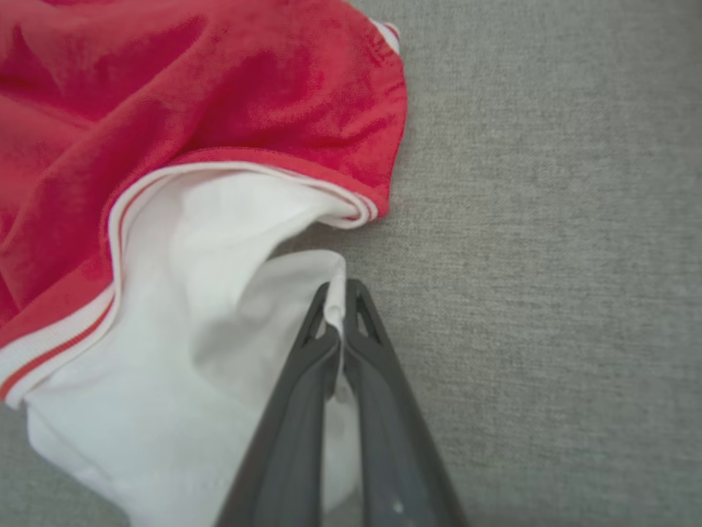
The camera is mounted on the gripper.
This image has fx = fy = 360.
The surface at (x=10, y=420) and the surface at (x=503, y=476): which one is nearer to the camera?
the surface at (x=503, y=476)
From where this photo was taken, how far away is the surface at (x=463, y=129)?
12.7 centimeters
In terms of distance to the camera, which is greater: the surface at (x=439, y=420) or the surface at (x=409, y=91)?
the surface at (x=409, y=91)
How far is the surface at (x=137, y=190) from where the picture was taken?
10.6 centimeters
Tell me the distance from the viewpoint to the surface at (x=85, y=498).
10.9 centimeters
